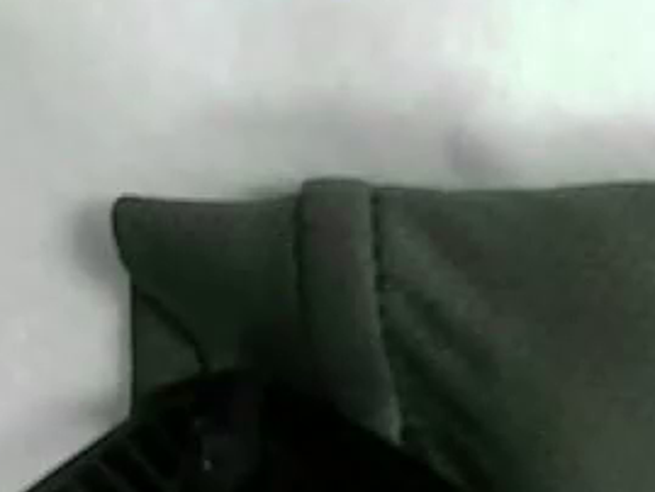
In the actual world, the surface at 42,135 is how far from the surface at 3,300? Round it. 1 inch.
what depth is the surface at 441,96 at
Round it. 5 inches.
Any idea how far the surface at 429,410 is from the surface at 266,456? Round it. 1 inch.
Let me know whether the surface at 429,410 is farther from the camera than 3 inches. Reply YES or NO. YES.
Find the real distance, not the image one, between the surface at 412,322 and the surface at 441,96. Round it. 1 inch.
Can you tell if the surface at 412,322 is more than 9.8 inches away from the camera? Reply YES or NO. NO.
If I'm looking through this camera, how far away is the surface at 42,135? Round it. 5 inches.
